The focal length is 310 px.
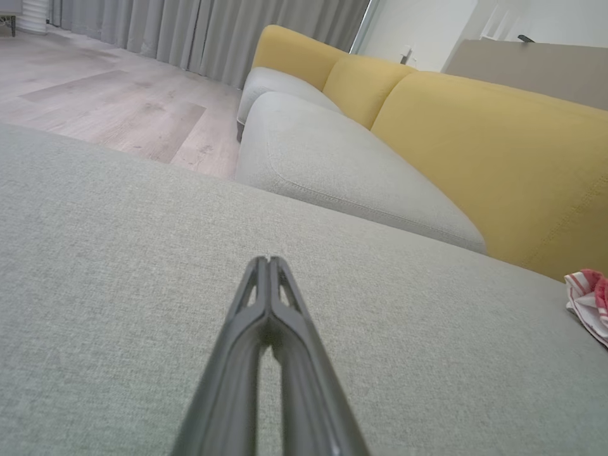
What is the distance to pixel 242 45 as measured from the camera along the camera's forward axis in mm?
3141

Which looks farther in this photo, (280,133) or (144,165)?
(280,133)

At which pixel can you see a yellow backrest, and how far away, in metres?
[494, 158], 0.865 metres

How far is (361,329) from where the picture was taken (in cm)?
22.7

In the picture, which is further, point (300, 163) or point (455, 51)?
point (455, 51)

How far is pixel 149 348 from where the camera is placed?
0.151 metres

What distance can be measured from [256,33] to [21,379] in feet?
11.897

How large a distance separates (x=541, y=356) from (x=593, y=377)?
0.203 ft

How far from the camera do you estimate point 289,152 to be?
2.228ft

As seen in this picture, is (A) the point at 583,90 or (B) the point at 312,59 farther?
(B) the point at 312,59

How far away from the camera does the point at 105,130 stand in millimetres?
1215

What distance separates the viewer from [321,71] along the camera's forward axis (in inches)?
101.20

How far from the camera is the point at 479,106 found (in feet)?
3.252

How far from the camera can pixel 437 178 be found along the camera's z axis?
1038mm

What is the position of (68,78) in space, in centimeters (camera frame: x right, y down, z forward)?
(-132.1, -85.1, 158.8)

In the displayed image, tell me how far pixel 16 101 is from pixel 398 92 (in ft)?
5.426

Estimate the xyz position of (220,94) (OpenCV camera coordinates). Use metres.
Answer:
(-0.735, -1.176, 2.690)

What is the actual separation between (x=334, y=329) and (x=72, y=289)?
0.550 ft
